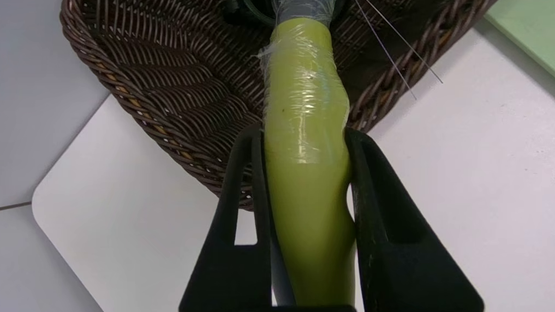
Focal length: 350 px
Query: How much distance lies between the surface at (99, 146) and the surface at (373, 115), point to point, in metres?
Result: The actual distance between the surface at (99, 146) and the surface at (373, 115) is close to 0.289 metres.
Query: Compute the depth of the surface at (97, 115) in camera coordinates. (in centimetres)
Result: Seen from the camera, the surface at (97, 115) lies at a depth of 35.6 centimetres.
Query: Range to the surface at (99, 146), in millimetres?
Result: In this image, the depth of the surface at (99, 146) is roughly 357 millimetres.
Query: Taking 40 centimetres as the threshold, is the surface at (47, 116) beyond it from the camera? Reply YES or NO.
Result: NO
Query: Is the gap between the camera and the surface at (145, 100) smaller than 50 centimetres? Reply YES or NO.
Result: YES
